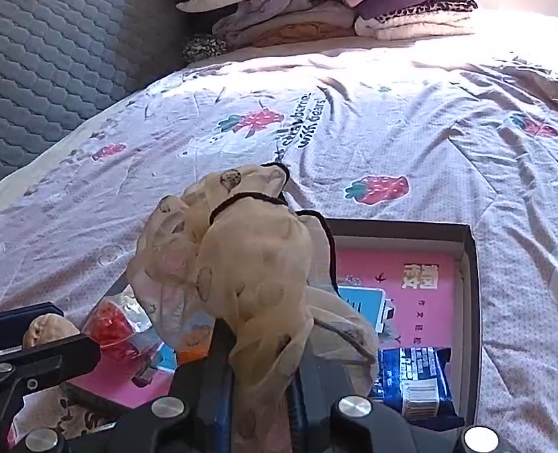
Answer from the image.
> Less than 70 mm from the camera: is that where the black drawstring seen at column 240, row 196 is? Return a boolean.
False
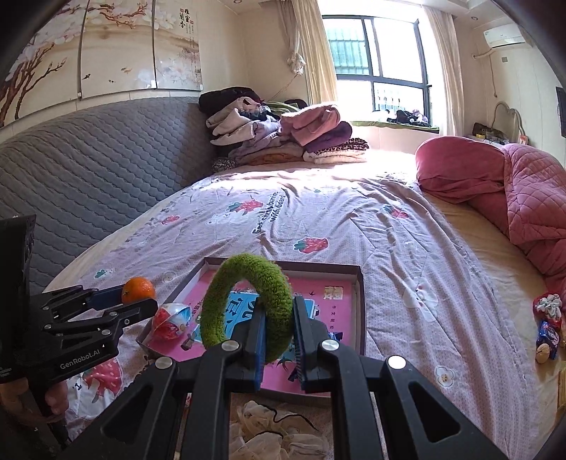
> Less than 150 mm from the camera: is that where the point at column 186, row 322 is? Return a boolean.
False
